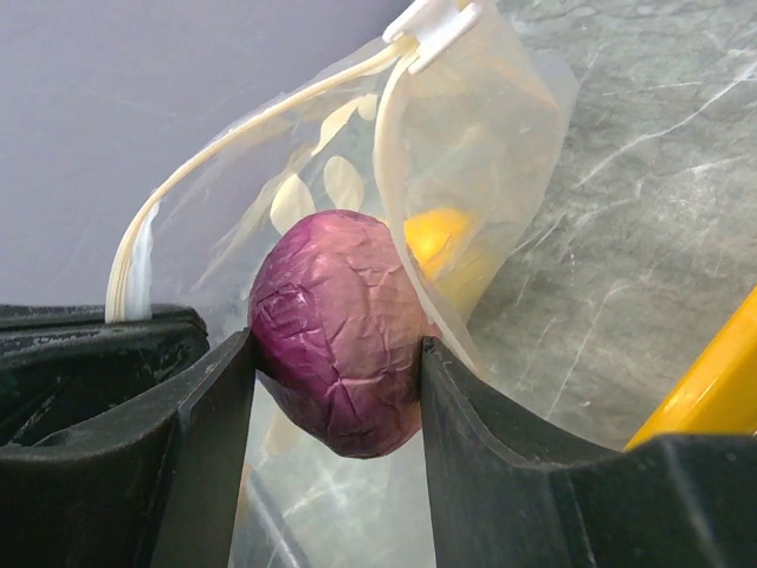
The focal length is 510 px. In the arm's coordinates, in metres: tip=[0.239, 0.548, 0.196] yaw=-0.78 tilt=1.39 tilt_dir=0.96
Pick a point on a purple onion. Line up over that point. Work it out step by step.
Purple onion: pixel (345, 326)
Spot straight below the gripper: (338, 346)
Gap right in the image ≈ 0.016 m
Gap up in the image ≈ -0.001 m
Image right, in the arm's axes = (cos(yaw), sin(yaw)) = (cos(-0.78), sin(-0.78)) = (0.711, -0.703)
Image up, in the arm's axes = (-sin(yaw), cos(yaw)) = (0.703, 0.711)
Move = gap right × image right + gap up × image up = 0.016 × (0.711, -0.703) + (-0.001) × (0.703, 0.711) = (0.011, -0.012) m
New position = tip + move = (0.239, 0.548) + (0.011, -0.012) = (0.250, 0.536) m
Distance to move = √(0.011² + (-0.012)²) = 0.016 m
Lined up before the move (within 0.02 m)? 0.016 < 0.02, so yes
